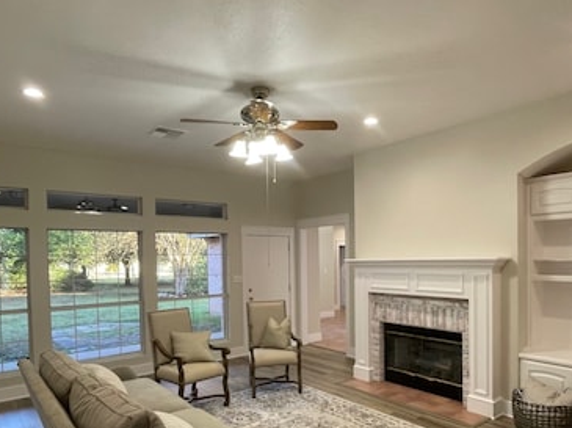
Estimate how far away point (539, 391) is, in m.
3.437
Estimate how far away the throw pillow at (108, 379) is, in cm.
295.5
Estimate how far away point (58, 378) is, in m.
2.604
